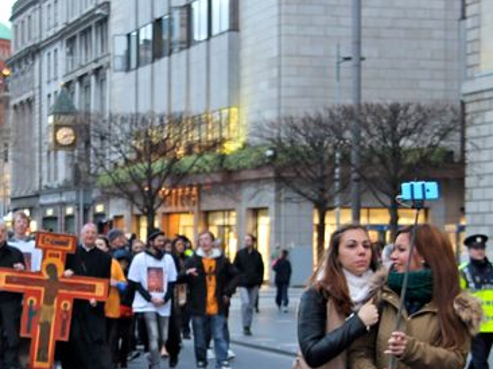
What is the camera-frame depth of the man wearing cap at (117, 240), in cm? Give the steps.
Opposite edges: (114, 228), (114, 252)
Actual span parallel to the image plane ≈ 33.3 cm
Apparent span = 252 − 228 = 24 px
Focal length ≈ 1620 px
Depth = focal length × actual span / apparent span = 1620 × 33.3 / 24 = 2247.7 cm
